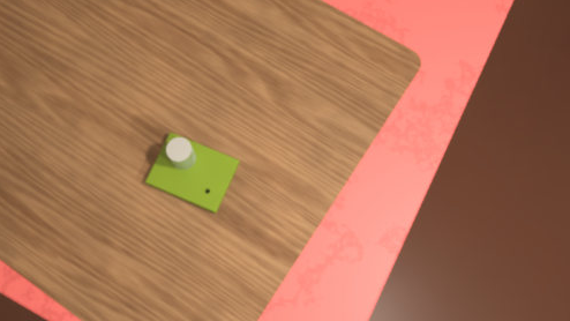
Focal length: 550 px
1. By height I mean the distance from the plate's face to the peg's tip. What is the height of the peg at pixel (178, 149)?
approximately 2.6 cm
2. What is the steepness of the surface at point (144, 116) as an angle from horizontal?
approximately 0°
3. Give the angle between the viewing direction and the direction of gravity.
approximately 17°
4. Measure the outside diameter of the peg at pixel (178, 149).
approximately 2.2 cm
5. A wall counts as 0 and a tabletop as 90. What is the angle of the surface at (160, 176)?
approximately 90°
